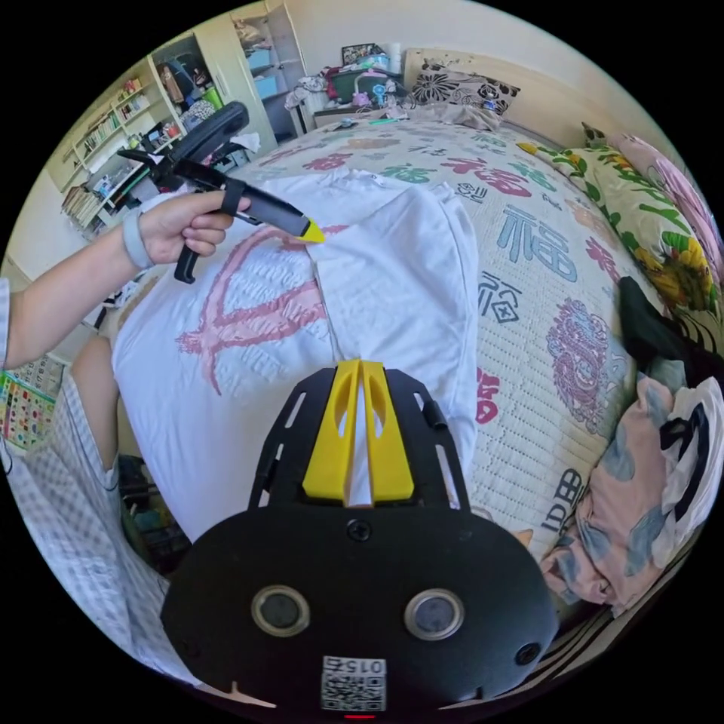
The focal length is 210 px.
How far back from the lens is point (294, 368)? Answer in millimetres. 211
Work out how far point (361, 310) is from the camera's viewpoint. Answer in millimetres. 223
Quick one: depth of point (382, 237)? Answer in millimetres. 247
